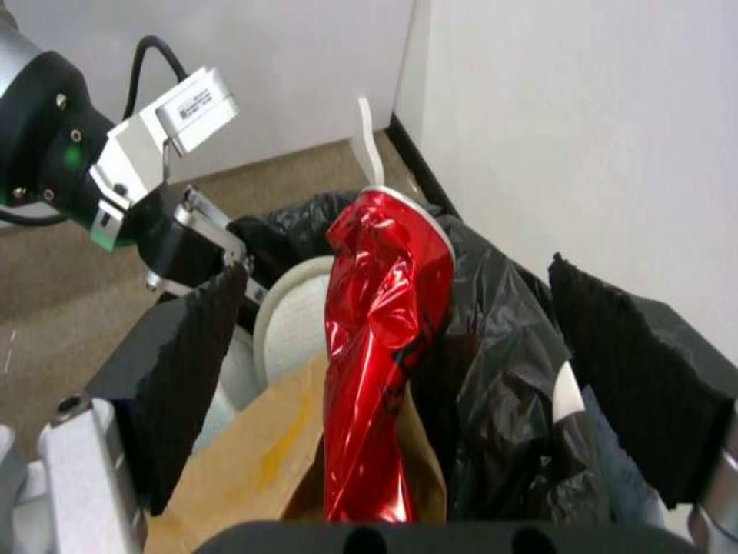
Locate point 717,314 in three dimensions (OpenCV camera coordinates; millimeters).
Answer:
(414, 32, 444)

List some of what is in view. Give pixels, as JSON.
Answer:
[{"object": "red wrapper", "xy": [384, 324]}, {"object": "paper bag", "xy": [260, 454]}]

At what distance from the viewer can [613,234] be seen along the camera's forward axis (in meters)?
0.531

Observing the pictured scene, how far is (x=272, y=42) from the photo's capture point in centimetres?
67.6

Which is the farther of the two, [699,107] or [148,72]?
[148,72]

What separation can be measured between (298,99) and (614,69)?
0.555 m

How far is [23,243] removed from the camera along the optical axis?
67.2 cm

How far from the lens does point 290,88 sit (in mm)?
750

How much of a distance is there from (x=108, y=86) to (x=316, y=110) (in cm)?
37.6

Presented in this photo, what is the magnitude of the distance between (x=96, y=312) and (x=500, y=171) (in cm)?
73.6

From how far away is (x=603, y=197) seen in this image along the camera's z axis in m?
0.532

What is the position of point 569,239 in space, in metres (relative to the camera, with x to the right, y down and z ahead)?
(0.318, -0.046, 0.595)

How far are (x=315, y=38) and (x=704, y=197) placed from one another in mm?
629

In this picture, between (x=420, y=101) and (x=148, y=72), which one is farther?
(x=420, y=101)

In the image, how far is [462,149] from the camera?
764 mm

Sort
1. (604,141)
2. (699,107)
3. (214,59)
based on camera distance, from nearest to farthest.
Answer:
1. (699,107)
2. (604,141)
3. (214,59)

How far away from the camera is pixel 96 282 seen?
0.662m

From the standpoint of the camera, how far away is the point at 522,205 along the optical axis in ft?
2.173
